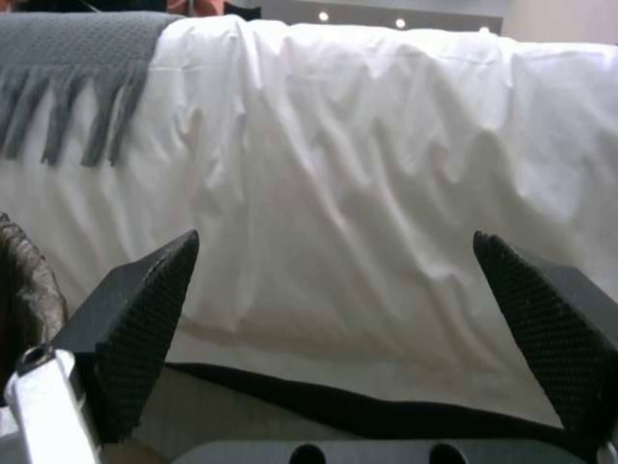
Query: Tell me the distance from the viewpoint to point (250,236). Reply in plain English.
Result: That's 33.5 centimetres.
Query: what is distance of point (148,286) to the camera
Reply in plain English.
Result: Estimated at 8.7 centimetres.
Query: Calculate the distance from point (403,202) to point (148,286). Reply in plain English.
Result: The distance is about 25.9 centimetres.
Query: If you measured from the camera, would point (76,86) or point (403,202) be closer? Reply in plain English.
Result: Point (403,202) is closer.
Query: Quick sanity check: point (221,197) more than 50 centimetres out from the camera? Return a boolean.
Result: false
Query: How far from the camera would you say point (505,349) is? Reply in plain English.
Result: Looks like 30.2 centimetres.
Query: How long would a straight line from point (383,303) to point (250,236) be? Reply in plain English.
Result: Around 14.8 centimetres.
Query: Camera-to-point (383,303) range? Reply in plain English.
Result: 32.0 centimetres from the camera.
